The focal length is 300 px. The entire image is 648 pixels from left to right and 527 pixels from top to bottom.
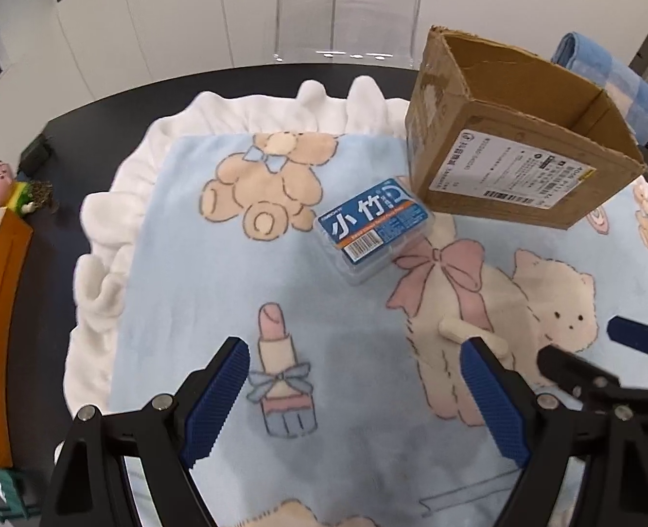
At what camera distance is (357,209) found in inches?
8.83

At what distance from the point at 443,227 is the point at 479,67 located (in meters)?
0.155

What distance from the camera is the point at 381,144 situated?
0.277 meters

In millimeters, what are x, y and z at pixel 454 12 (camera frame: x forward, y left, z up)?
(763, -475, 982)

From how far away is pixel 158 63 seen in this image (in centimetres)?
84.4

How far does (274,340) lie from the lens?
204mm

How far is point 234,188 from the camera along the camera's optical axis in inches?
9.94

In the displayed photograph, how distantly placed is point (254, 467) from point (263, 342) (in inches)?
3.62

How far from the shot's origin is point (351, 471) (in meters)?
0.168

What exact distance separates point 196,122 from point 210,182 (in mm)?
99

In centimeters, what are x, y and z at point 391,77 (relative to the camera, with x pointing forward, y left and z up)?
(35.1, -8.8, 26.1)

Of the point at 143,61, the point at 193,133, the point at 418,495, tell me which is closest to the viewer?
the point at 418,495

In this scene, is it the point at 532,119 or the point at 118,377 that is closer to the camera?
the point at 532,119

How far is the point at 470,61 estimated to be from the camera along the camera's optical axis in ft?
0.628

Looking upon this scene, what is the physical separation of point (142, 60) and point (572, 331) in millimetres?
1427

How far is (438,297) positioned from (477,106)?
144 mm

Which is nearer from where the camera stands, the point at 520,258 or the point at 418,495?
the point at 418,495

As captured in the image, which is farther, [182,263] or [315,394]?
[182,263]

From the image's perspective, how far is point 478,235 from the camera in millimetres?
241

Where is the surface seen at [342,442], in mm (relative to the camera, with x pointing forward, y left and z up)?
(177, -10, -121)

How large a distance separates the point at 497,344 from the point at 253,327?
18.7cm

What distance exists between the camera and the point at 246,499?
0.507 ft

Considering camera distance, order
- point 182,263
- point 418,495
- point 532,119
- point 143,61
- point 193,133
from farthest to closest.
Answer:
1. point 143,61
2. point 193,133
3. point 182,263
4. point 418,495
5. point 532,119
